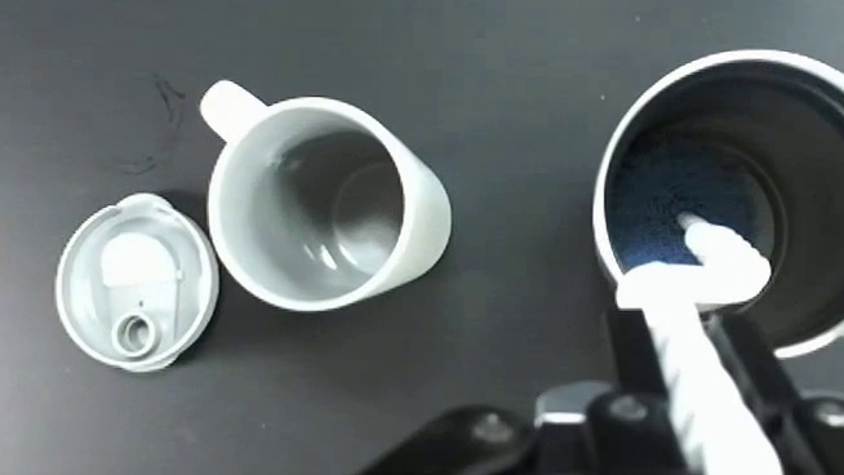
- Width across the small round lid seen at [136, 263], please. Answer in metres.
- 0.089 m
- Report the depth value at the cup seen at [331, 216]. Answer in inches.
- 19.5 in
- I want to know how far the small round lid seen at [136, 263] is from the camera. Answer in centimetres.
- 51.0 cm
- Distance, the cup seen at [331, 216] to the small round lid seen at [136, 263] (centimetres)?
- 11.1 cm
